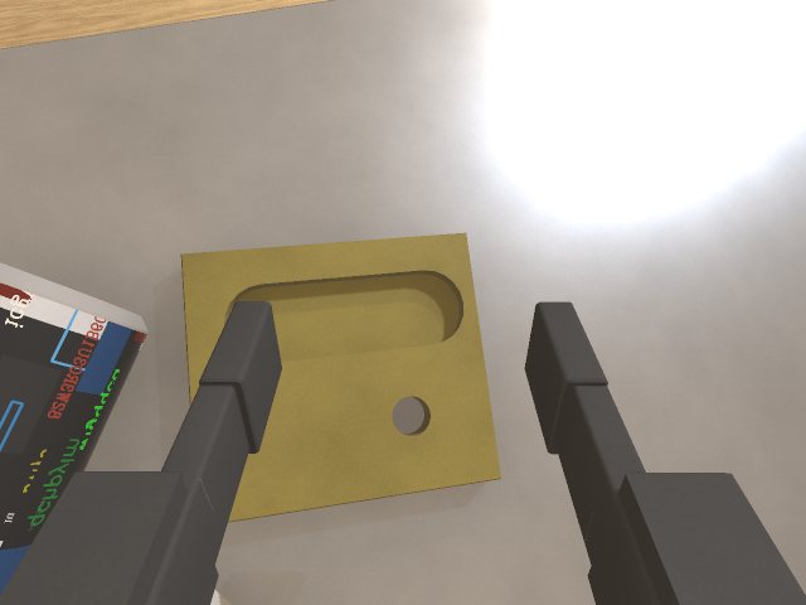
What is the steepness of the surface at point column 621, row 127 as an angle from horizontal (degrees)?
~0 deg
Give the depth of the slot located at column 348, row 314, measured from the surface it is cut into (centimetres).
~0.7 cm
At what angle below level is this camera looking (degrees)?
~77 deg
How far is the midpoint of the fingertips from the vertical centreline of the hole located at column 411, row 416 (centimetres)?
~2.7 cm
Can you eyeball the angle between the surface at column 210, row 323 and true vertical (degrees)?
~90 deg
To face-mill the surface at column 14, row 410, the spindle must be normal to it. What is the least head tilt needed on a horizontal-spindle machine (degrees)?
~54 deg
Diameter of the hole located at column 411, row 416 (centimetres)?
~1.5 cm
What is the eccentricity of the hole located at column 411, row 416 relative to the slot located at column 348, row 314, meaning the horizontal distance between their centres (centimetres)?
~4.6 cm
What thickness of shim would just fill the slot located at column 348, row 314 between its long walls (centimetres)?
~3.0 cm
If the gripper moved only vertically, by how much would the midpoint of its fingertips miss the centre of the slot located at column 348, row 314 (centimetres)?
~1.9 cm
